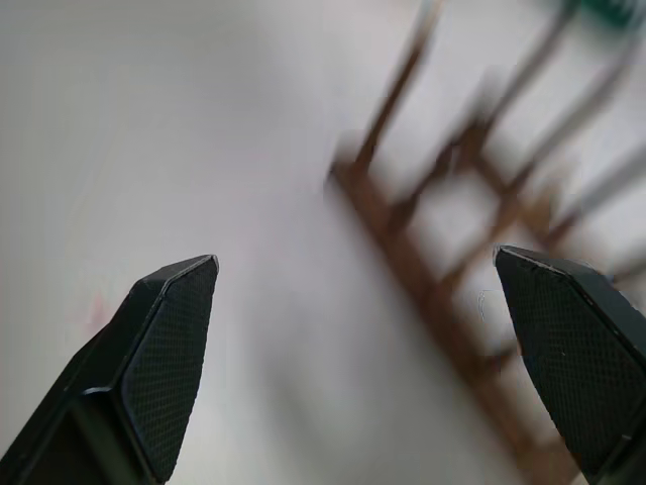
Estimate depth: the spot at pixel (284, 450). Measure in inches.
6.0 inches
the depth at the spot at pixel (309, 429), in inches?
6.3 inches
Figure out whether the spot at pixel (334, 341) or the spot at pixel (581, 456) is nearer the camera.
the spot at pixel (581, 456)
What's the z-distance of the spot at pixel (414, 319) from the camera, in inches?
7.7 inches
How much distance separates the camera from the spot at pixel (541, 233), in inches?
9.2 inches
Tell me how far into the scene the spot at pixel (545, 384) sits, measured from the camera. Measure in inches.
3.2 inches
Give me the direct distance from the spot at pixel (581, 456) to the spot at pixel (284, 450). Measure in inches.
4.4 inches
